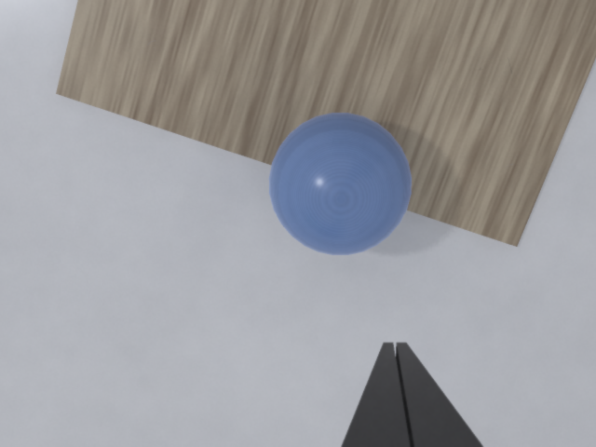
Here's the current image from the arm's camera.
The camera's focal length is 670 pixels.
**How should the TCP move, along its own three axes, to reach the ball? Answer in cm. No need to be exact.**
2 cm left / 2 cm up / 11 cm forward

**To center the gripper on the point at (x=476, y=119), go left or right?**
Right

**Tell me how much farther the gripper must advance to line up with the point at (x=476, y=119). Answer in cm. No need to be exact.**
18 cm

